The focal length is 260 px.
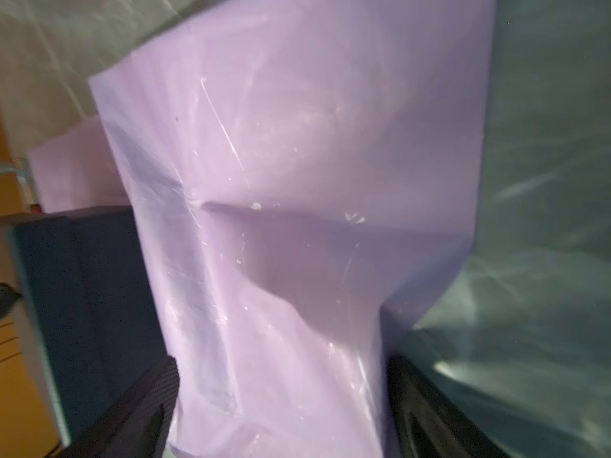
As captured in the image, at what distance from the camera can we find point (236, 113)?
10.0 centimetres

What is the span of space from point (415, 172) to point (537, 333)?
52mm

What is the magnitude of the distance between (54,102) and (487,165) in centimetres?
38.4

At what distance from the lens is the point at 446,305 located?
3.45 inches

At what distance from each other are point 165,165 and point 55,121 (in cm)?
25.8

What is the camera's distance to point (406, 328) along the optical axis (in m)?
0.10

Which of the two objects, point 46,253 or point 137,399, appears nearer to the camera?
point 137,399

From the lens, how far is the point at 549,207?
0.07m

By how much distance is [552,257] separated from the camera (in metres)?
0.07

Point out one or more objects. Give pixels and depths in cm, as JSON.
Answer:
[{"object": "box", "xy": [89, 277], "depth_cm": 14.7}]

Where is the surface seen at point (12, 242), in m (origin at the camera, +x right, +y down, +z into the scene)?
(-0.153, 0.007, 0.120)

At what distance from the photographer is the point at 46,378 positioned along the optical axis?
13.6cm

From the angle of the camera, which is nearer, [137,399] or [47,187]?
[137,399]

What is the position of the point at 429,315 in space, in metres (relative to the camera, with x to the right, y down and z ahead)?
(0.041, 0.027, 0.091)

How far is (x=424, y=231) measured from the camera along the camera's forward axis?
0.09 metres

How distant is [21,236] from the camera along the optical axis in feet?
0.40

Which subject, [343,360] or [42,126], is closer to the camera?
[343,360]

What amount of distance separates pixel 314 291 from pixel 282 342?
0.113 ft
